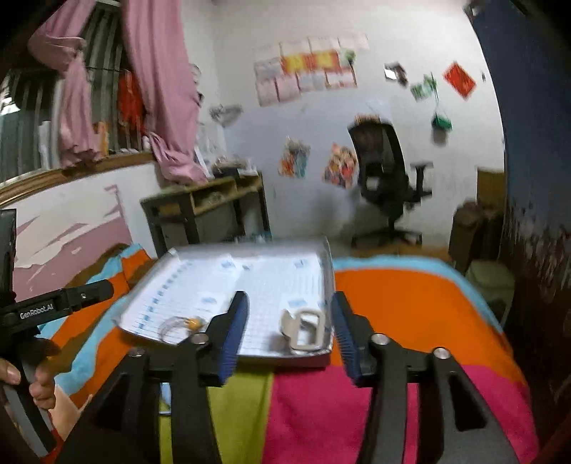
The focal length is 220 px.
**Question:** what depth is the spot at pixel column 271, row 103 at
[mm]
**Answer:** About 1825 millimetres

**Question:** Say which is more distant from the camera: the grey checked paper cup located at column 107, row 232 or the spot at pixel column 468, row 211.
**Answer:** Grey checked paper cup not visible

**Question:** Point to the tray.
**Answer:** column 330, row 271

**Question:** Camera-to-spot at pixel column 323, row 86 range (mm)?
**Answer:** About 1650 millimetres

